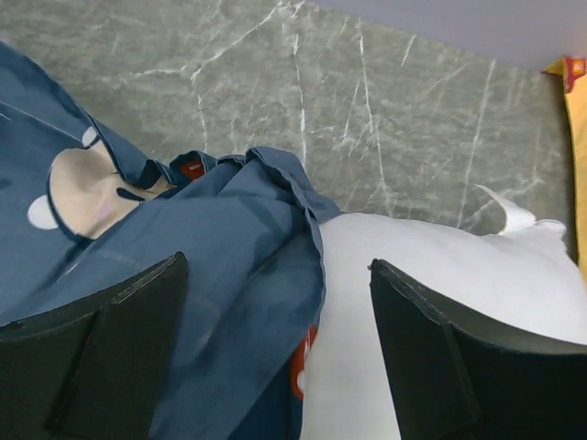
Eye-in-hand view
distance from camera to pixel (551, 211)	55 cm
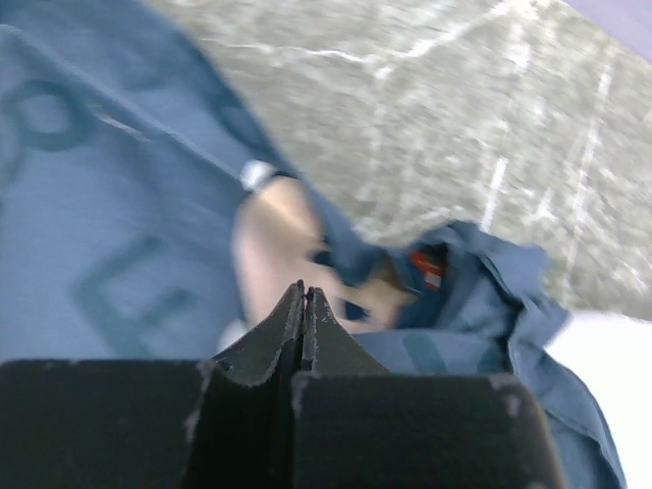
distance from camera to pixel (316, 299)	13 cm
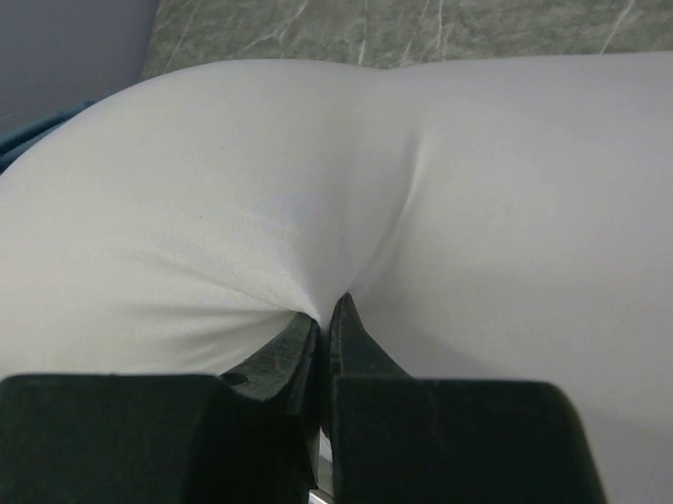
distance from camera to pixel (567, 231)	21 cm
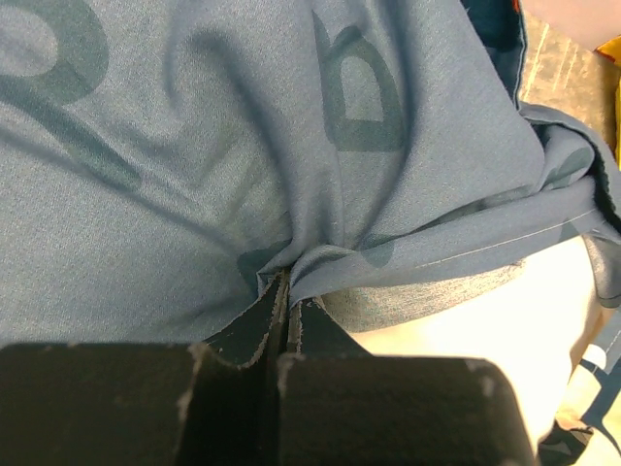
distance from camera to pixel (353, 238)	15 cm
